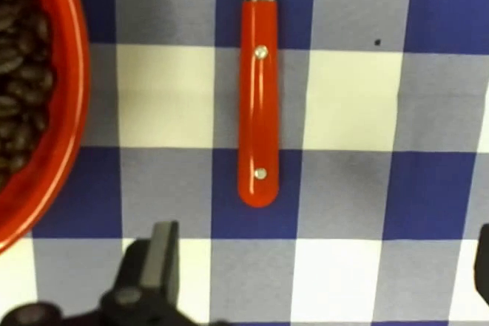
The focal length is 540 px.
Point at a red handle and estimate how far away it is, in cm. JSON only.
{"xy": [259, 106], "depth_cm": 22.4}
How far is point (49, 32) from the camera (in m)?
0.197
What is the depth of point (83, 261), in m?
0.250
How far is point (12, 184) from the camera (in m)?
0.211
